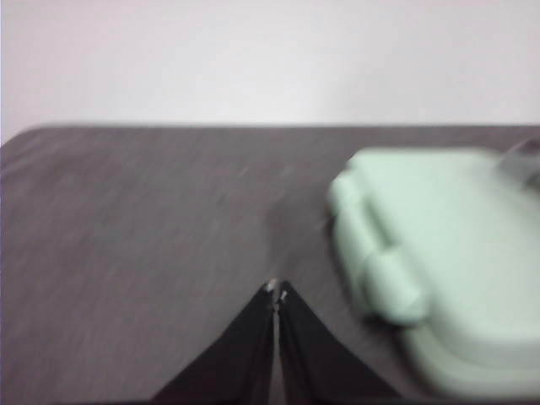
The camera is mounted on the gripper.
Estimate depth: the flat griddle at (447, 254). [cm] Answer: 26.2
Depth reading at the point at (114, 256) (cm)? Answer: 38.5
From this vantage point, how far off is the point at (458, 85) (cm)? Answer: 72.9
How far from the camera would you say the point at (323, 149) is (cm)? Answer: 62.4
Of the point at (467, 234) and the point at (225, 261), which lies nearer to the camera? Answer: point at (467, 234)
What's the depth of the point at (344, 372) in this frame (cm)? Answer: 7.3
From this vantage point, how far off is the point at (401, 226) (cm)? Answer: 29.2
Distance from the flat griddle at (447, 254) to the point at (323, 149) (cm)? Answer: 38.4
